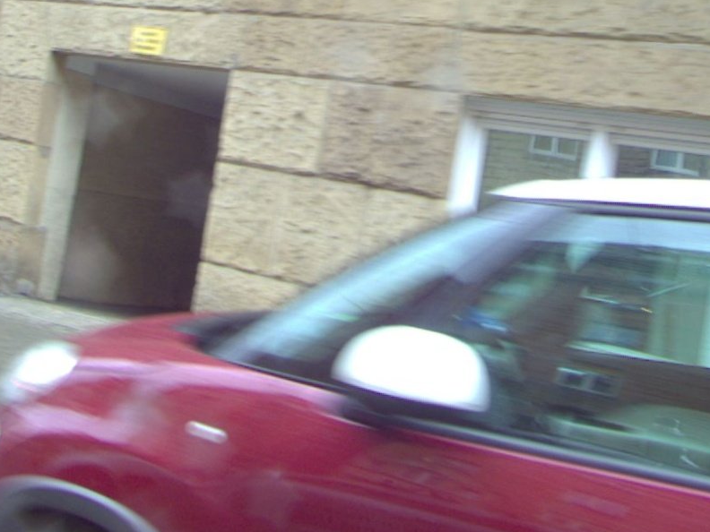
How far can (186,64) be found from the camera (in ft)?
25.1

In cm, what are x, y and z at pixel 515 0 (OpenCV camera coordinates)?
(115, -185, 637)

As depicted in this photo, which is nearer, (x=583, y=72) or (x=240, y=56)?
(x=583, y=72)

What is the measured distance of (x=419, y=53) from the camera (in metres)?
6.69

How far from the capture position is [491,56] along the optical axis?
645 centimetres

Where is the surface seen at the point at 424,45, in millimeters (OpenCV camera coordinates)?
(522, -1616, 6662)

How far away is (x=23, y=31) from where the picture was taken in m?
8.52

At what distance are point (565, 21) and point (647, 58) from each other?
625 mm

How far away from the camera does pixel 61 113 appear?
8645 millimetres

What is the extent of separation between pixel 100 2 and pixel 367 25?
2847mm

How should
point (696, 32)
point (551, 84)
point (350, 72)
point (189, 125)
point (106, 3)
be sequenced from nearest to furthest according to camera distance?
point (696, 32) → point (551, 84) → point (350, 72) → point (106, 3) → point (189, 125)

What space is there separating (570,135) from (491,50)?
819 millimetres

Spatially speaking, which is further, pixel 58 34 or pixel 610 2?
pixel 58 34

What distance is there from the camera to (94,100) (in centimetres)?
961

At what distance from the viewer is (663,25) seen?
5947 millimetres

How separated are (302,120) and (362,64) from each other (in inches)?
26.4

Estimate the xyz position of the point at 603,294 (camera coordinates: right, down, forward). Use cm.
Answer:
(47, 5, 176)

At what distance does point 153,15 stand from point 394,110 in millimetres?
2598

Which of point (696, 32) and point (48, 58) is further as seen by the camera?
point (48, 58)

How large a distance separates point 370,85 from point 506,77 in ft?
3.51

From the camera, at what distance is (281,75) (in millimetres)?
7227

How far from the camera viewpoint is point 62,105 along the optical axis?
8645 millimetres

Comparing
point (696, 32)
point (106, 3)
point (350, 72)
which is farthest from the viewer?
point (106, 3)
